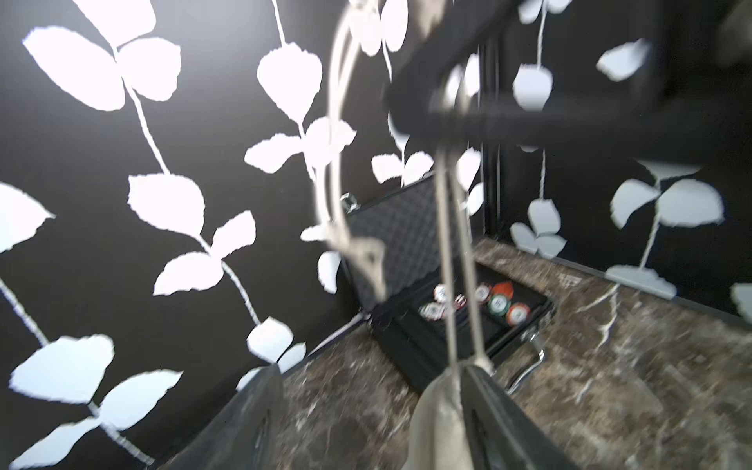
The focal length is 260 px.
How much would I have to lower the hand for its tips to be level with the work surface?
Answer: 334 mm.
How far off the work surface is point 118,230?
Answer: 340 mm.
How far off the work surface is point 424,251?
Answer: 97 mm.
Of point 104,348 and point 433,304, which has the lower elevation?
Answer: Point 433,304.
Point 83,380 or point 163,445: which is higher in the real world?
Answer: Point 83,380.
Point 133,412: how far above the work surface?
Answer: 83 mm.
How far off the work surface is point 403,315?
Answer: 21 mm.
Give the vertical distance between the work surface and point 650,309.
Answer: 0 mm.
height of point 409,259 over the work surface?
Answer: 97 mm.
